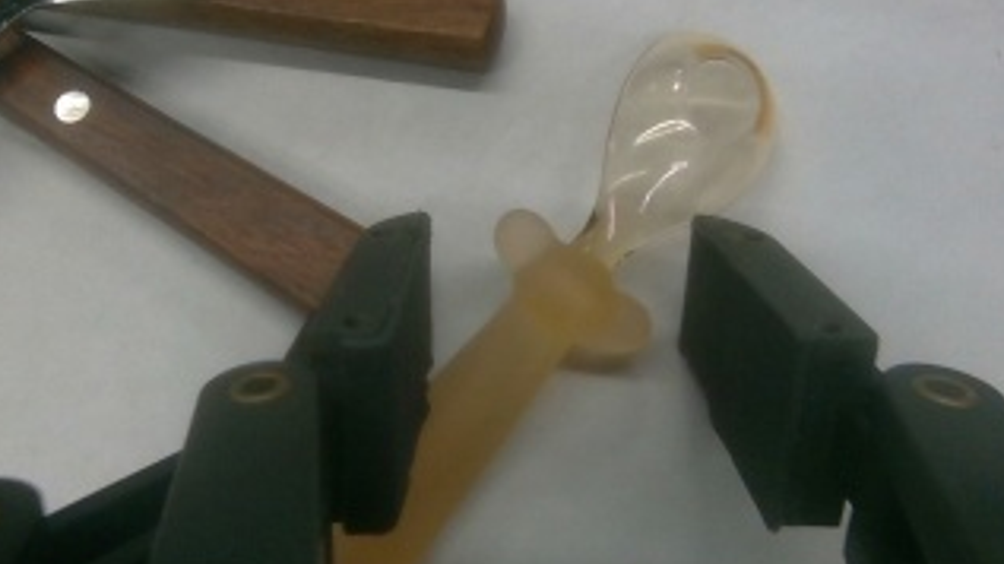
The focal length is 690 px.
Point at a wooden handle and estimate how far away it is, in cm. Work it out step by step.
Position in the image: (232, 207)
Endpoints: (141, 200), (185, 127)
Apparent size = sqrt((185 - 141)^2 + (200 - 127)^2) = 85 px
True size: about 1.3 cm
Distance = focal length * true size / apparent size = 690 * 1.3 / 85 = 10.6 cm
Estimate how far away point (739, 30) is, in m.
0.125
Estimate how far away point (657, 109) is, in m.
0.106
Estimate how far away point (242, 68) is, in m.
0.124
